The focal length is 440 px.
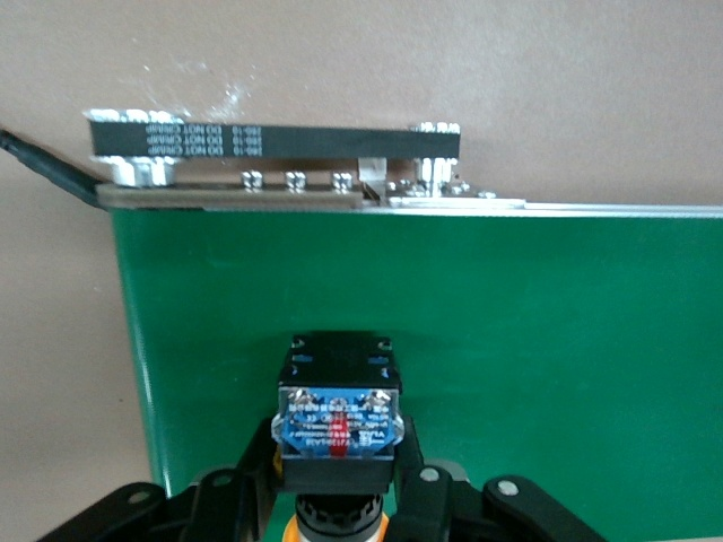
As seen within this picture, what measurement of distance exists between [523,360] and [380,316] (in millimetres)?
57

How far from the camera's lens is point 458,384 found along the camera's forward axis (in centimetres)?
16.1

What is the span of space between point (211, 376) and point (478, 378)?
0.314ft

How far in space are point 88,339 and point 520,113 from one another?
233 millimetres

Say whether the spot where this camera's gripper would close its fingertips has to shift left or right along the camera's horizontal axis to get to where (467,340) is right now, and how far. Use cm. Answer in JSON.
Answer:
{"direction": "right", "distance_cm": 4.7}

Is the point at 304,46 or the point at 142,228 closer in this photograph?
the point at 142,228

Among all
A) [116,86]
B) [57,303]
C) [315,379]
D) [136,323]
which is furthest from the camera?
[57,303]

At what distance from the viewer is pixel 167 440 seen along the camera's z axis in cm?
15.9

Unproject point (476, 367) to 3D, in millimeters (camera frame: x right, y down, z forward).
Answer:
(41, 34, 160)

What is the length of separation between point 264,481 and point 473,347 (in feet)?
0.271

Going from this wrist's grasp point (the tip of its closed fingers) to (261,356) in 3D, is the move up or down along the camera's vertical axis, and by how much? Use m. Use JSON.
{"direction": "up", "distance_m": 0.035}

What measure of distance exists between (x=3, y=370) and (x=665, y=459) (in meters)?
0.307

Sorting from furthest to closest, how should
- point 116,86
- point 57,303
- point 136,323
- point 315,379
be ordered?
1. point 57,303
2. point 116,86
3. point 136,323
4. point 315,379

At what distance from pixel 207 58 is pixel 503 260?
14.5 cm

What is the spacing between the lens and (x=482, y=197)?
203 mm

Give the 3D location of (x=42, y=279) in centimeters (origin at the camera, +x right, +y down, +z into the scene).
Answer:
(-15.0, 0.2, 20.1)

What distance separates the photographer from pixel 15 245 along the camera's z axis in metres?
0.196

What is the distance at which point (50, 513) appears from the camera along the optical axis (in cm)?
24.2

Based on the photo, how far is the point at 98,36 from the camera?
174 mm

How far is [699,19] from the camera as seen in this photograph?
0.197 metres

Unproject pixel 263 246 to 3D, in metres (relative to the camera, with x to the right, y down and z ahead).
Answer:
(-0.032, -0.009, 0.139)

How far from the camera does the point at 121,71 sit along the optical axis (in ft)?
0.586

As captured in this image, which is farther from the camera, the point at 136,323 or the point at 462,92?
the point at 462,92

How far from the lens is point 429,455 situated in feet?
0.556

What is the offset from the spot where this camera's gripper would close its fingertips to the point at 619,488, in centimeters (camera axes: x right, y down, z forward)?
(11.8, 2.8, 2.0)

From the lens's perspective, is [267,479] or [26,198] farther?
[26,198]

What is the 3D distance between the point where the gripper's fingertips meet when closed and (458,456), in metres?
0.048
